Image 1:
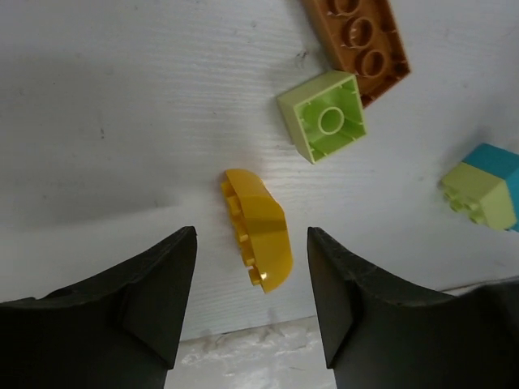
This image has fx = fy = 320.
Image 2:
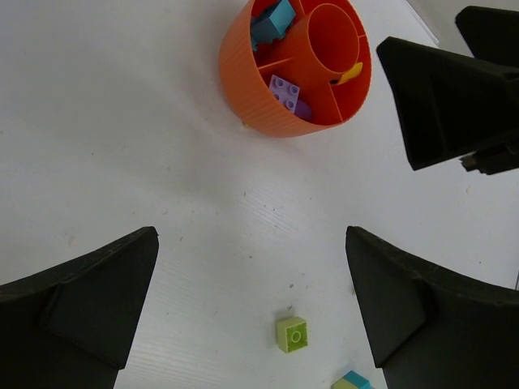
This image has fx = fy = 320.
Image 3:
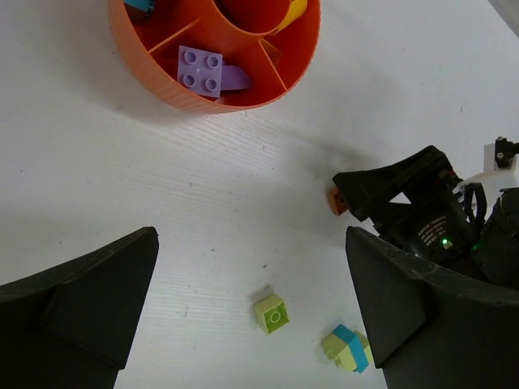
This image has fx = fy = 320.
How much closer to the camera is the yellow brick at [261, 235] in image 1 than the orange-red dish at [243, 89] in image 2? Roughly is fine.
0.15 m
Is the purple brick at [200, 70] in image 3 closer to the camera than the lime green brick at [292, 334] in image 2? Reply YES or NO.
YES
